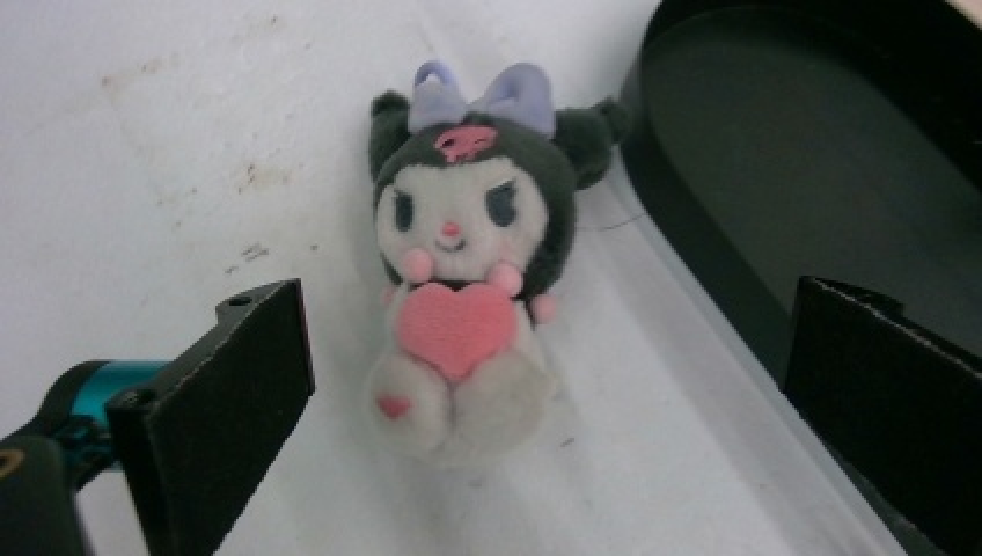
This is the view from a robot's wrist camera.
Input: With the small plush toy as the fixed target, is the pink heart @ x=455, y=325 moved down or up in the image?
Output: Up.
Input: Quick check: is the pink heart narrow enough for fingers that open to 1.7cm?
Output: No.
